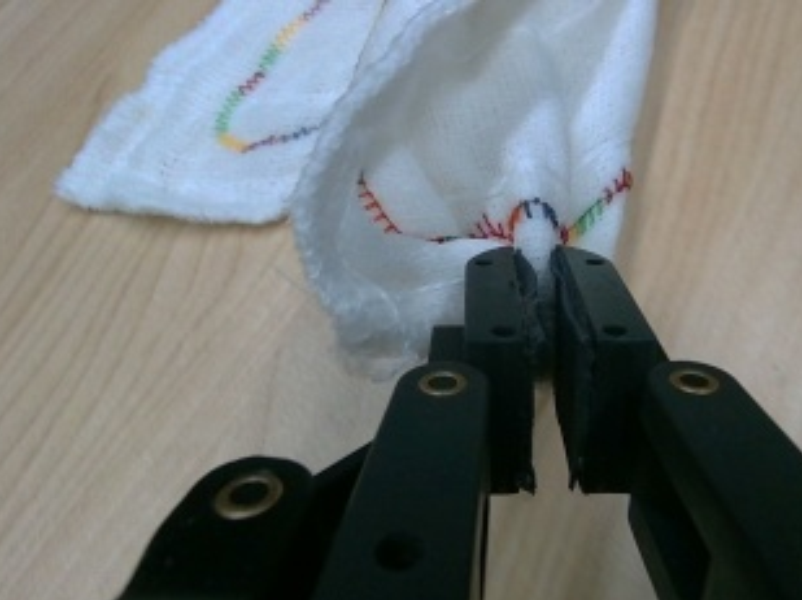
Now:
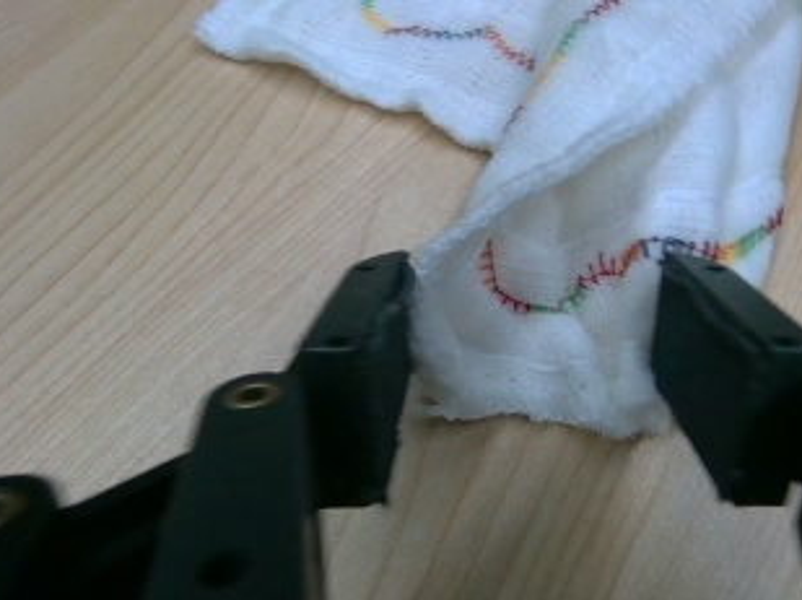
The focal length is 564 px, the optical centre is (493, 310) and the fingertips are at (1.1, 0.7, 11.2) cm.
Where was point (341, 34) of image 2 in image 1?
[199, 166]
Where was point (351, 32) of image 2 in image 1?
[208, 161]
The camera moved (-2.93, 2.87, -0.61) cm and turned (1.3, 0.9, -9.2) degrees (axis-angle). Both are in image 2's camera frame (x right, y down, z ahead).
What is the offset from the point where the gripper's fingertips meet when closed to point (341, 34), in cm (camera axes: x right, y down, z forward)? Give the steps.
Match in image 1: (199, 166)
Lens distortion: small
Corrected for the turn = (199, 166) rotated by (-1.3, -0.9, 9.2) degrees = (216, 133)
Parallax in x = 216 - 341 = -125 px
Pixels from centre = 216 - 493 = -277 px
Depth = (focal length * move right - pixels from centre * move ahead) / parallax = (564 * (-2.93) - (-277) * (-0.61)) / (-125) = (-1652.52 - 168.97) / (-125) = -1821.49 / (-125) = 14.6 cm
Right of the camera = (x - centre x) * depth / focal length = (341 - 493) * 14.6 / 564 = -3.9 cm
Down from the camera = (y - centre y) * depth / focal length = (34 - 310) * 14.6 / 564 = -7.1 cm
Offset = (right, down, depth) - fingertips = (-3.9, -7.1, 14.6) - (1.1, 0.7, 11.2) = (-5.0, -7.8, 3.4) cm
Would the fingertips close on that exact spot? no
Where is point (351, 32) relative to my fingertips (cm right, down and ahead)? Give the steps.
Match in image 1: (208, 161)
Lens distortion: small
Corrected for the turn = (208, 161) rotated by (-1.3, -0.9, 9.2) degrees = (225, 129)
Parallax in x = 225 - 351 = -126 px
Pixels from centre = 225 - 493 = -268 px
Depth = (focal length * move right - pixels from centre * move ahead) / parallax = (564 * (-2.93) - (-268) * (-0.61)) / (-126) = (-1652.52 - 163.48) / (-126) = -1816 / (-126) = 14.4 cm
Right of the camera = (x - centre x) * depth / focal length = (351 - 493) * 14.4 / 564 = -3.6 cm
Down from the camera = (y - centre y) * depth / focal length = (32 - 310) * 14.4 / 564 = -7.1 cm
Offset = (right, down, depth) - fingertips = (-3.6, -7.1, 14.4) - (1.1, 0.7, 11.2) = (-4.7, -7.8, 3.2) cm
Would the fingertips close on that exact spot? no
